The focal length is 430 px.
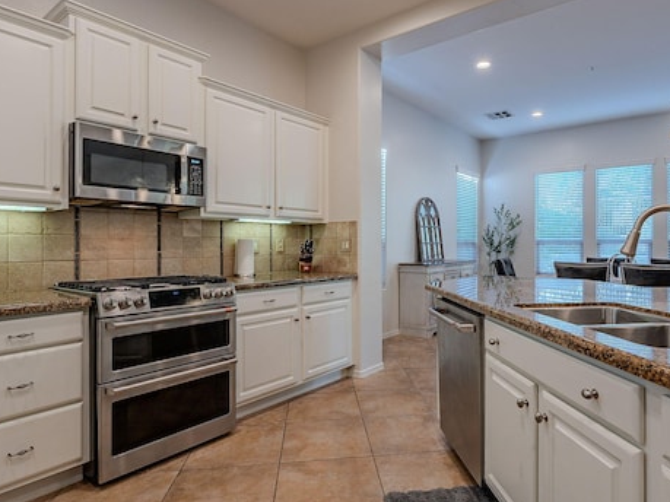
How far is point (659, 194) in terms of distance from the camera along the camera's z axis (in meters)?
5.80

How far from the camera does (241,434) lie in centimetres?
278

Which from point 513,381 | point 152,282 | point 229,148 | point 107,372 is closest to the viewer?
point 513,381

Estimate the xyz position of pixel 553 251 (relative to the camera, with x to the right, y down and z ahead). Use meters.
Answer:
(3.62, 0.01, 6.84)

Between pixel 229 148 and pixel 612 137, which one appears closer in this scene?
pixel 229 148

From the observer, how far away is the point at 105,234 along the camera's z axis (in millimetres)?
2862

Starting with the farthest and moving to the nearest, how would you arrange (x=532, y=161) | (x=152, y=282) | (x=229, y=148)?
1. (x=532, y=161)
2. (x=229, y=148)
3. (x=152, y=282)

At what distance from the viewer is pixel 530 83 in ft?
15.7

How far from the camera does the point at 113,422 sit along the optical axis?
2243 mm

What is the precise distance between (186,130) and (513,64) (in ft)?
10.9

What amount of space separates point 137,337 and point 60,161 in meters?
1.00

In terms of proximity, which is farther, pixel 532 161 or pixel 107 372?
pixel 532 161

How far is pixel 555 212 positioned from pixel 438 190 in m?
2.15

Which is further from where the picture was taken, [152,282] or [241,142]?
[241,142]

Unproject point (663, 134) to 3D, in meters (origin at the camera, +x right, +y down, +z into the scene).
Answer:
(4.70, -1.66, 5.74)

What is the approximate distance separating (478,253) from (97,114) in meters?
6.38

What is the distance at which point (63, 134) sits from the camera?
2.38m

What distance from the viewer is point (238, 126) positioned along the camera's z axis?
127 inches

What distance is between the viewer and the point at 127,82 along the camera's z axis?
2.58 metres

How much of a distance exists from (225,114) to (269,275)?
129 centimetres

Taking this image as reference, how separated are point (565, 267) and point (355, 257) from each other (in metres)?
2.09

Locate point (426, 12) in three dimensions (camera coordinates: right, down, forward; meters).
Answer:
(0.71, -1.81, 3.18)

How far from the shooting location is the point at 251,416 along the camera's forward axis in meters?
3.05
